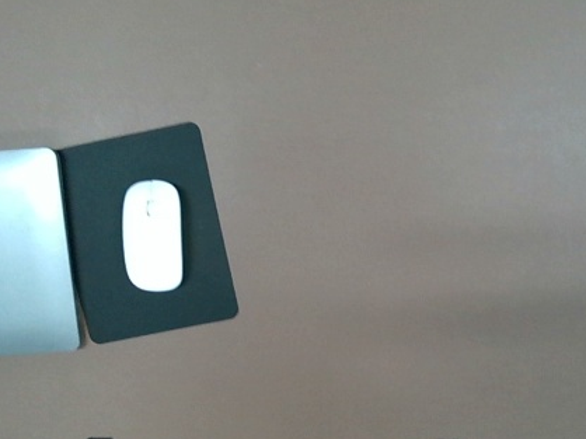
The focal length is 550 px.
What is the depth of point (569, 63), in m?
0.549
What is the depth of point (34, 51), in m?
0.540
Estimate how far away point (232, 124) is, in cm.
55.2
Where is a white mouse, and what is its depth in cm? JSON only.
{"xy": [153, 218], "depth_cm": 54.3}
